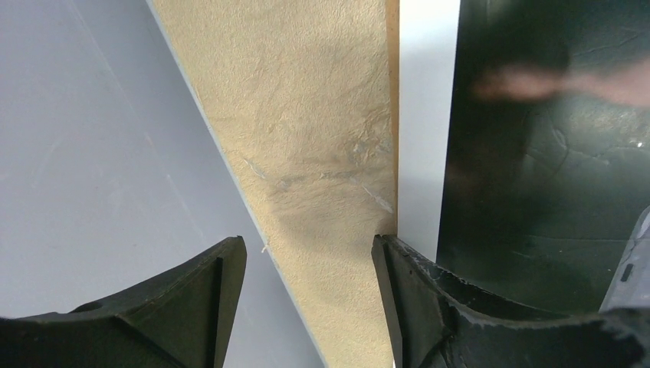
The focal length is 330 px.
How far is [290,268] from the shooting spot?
0.631 feet

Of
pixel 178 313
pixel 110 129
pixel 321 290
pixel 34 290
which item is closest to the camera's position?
pixel 178 313

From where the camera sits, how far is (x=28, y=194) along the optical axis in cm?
13.4

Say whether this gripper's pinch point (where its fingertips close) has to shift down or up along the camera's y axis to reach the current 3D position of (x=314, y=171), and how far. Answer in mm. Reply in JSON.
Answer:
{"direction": "up", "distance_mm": 32}

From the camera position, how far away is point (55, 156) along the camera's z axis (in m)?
0.143

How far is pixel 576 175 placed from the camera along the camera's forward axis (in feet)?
0.330

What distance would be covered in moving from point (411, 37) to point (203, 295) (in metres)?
0.101

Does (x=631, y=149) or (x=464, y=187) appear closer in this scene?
(x=631, y=149)

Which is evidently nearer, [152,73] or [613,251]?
[613,251]

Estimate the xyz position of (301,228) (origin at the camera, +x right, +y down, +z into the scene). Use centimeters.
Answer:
(-1.5, 2.1, 17.0)

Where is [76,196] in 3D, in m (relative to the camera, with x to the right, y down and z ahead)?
(-0.116, 0.004, 0.149)

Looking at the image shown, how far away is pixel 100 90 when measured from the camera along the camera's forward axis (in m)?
0.161

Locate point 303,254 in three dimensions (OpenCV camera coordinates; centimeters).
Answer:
(-1.5, 3.7, 18.1)

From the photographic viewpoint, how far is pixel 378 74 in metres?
0.113

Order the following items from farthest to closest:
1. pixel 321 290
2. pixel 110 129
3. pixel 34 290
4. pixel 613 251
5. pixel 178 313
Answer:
pixel 321 290 > pixel 110 129 > pixel 34 290 > pixel 613 251 > pixel 178 313

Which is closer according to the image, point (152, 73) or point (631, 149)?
point (631, 149)

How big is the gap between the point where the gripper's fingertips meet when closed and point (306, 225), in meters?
0.021

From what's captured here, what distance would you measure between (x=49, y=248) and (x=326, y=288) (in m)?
0.131

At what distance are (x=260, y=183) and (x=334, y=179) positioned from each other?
0.137 ft

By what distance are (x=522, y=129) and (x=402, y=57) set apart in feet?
0.144

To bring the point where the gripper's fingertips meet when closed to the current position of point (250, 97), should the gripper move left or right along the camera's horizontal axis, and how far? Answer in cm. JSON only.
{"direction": "left", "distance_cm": 2.6}

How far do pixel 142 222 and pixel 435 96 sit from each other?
0.158 metres

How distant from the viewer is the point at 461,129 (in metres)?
0.109

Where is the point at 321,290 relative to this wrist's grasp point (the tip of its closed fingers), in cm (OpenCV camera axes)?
(0.3, 3.5, 4.2)

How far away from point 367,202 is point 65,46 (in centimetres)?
15.5

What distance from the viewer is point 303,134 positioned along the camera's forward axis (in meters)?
0.139

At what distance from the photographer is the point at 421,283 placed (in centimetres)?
9.2
